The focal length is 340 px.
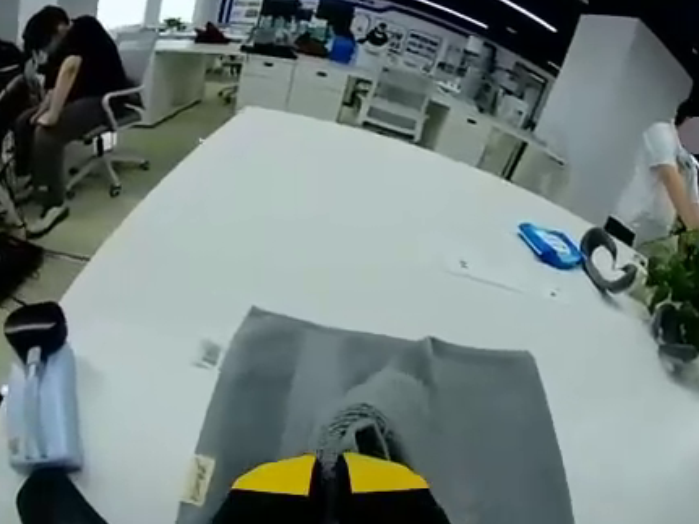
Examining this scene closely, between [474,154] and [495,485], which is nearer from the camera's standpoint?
[495,485]

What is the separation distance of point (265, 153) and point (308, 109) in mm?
2095

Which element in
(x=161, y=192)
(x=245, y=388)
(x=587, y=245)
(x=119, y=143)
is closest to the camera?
(x=245, y=388)

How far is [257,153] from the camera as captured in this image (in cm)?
64.3

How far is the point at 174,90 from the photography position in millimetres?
2700

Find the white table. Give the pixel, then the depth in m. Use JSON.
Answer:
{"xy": [325, 211], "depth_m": 0.524}

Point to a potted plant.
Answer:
(698, 296)

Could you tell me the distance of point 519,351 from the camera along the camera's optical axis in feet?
1.297

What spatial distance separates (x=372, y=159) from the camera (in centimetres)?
77.7

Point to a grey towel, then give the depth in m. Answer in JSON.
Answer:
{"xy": [406, 391], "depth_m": 0.301}

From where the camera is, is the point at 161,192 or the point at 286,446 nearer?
the point at 286,446

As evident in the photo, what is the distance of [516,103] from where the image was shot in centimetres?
324.9

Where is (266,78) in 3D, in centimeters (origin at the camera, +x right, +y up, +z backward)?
(-62.3, 143.7, -234.3)

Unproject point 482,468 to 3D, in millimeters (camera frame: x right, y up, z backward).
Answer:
(123, -183, -254)

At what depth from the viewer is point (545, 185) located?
121.12 inches

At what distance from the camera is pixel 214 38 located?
274.0 cm

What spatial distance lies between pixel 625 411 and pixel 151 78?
10.858 feet

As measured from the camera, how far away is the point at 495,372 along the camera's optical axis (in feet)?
1.163

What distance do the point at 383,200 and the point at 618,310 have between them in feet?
1.969

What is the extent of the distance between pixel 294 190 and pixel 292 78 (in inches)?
88.73

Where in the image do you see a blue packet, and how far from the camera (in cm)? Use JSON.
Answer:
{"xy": [548, 242], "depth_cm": 65.8}
